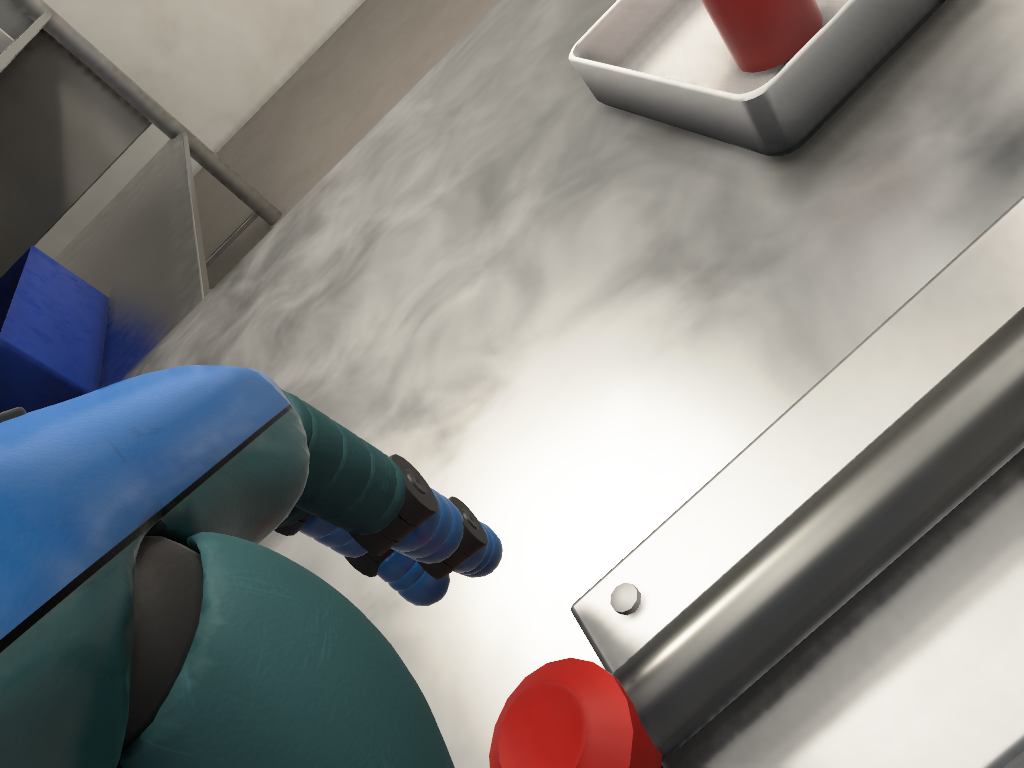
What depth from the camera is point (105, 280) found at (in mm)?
2297

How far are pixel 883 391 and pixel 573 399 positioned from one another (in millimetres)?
110

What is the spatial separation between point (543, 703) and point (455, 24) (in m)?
3.437

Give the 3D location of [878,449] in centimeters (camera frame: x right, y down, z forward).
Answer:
(7.5, 1.3, 16.4)

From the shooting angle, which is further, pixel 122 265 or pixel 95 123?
pixel 95 123

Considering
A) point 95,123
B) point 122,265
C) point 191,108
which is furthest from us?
point 191,108

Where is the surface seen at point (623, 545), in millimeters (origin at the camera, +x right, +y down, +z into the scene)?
(32, 47, 231)

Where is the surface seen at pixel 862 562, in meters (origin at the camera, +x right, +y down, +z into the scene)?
(0.069, 0.035, 0.158)

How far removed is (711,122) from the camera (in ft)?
0.984

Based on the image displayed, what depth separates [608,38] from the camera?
37.8 cm

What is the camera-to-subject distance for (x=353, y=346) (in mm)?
405

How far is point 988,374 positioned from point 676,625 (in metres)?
0.080

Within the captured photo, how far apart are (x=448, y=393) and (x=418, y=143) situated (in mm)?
240

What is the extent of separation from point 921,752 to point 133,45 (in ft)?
15.984

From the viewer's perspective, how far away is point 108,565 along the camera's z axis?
0.072 m

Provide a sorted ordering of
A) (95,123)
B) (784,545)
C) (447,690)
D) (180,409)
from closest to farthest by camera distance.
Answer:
(180,409) < (784,545) < (447,690) < (95,123)

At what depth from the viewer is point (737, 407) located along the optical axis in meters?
0.235

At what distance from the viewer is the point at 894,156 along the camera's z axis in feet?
0.830

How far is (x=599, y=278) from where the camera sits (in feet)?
1.021

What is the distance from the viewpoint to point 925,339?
7.71 inches

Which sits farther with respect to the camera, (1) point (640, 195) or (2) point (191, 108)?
(2) point (191, 108)

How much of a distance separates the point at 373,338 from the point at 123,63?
4586 mm

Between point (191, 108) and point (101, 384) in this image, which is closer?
point (101, 384)
